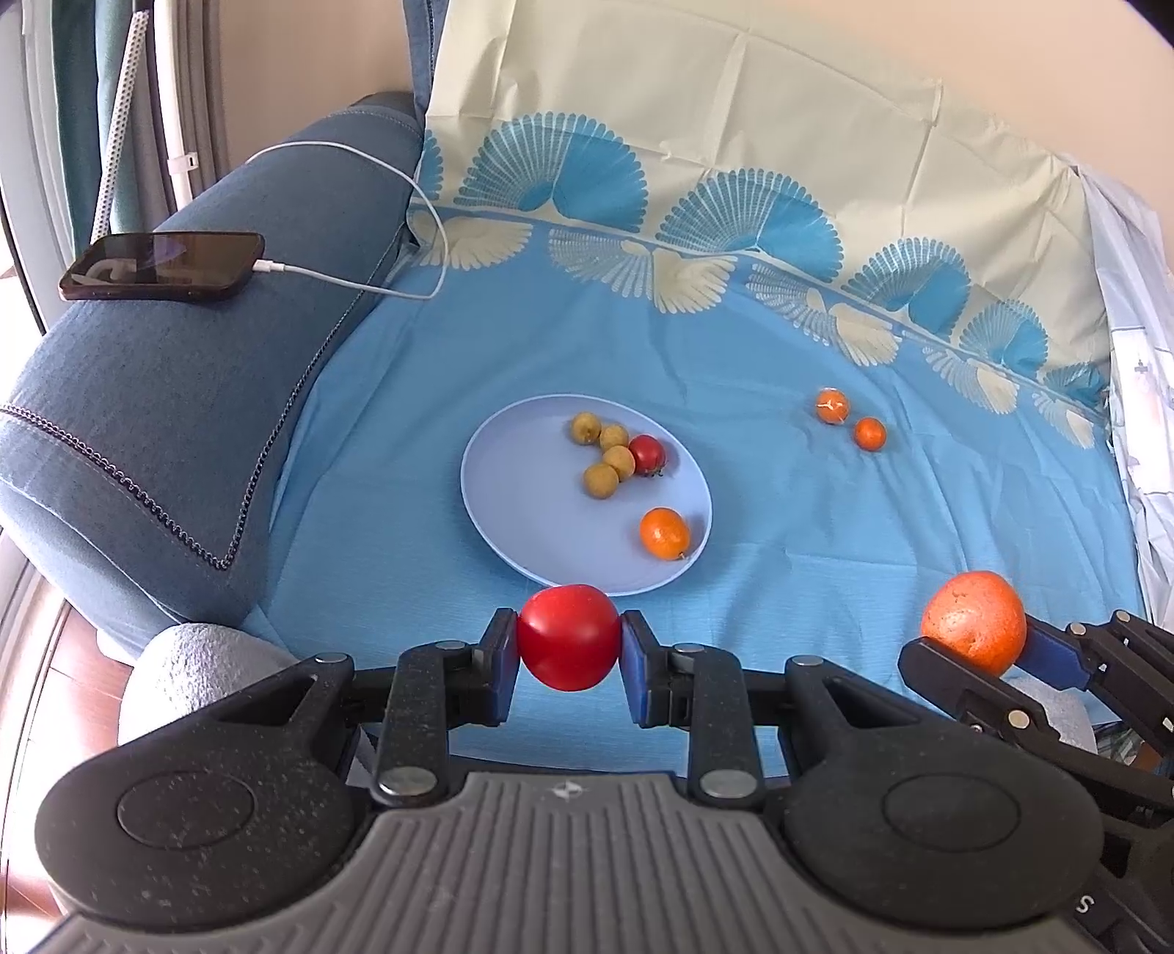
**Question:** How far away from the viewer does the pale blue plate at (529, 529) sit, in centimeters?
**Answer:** 39.8cm, roughly.

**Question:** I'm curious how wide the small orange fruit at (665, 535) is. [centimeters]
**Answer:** 3.8cm or so.

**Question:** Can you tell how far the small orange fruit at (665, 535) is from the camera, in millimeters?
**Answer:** The small orange fruit at (665, 535) sits about 390mm away.

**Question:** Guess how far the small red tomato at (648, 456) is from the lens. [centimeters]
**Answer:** Roughly 44.4cm from the viewpoint.

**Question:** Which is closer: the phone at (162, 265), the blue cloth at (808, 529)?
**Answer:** The phone is closest.

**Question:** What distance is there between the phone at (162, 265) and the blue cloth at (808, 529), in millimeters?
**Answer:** They're about 556mm apart.

